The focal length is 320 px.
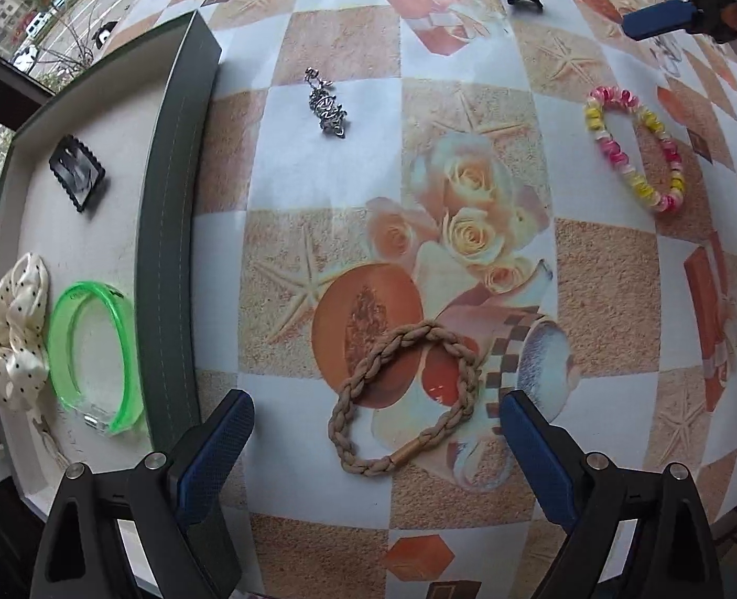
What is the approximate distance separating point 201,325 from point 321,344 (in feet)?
0.176

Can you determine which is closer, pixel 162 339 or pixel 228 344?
pixel 162 339

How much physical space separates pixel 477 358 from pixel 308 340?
0.210 feet

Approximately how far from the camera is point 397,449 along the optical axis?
0.115m

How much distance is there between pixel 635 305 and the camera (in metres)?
0.109

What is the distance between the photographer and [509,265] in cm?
11.5

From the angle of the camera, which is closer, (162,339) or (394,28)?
(162,339)

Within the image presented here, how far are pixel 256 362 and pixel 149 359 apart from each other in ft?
0.142

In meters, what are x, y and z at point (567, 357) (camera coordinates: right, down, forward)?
(0.080, 0.023, 0.111)

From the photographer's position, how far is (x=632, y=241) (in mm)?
110

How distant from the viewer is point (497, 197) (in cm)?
11.7

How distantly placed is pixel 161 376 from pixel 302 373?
0.179 feet

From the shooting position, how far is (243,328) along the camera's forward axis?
12.2 cm

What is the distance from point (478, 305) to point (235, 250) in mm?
99

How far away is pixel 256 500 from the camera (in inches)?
4.63

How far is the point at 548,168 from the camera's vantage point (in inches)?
4.56

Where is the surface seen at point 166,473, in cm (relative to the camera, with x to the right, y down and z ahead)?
(-5.2, 4.4, 6.2)

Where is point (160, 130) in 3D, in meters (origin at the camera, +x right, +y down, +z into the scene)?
(-0.081, -0.065, 0.093)

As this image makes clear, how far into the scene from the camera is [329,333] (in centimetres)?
12.0

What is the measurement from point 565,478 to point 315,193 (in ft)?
0.418
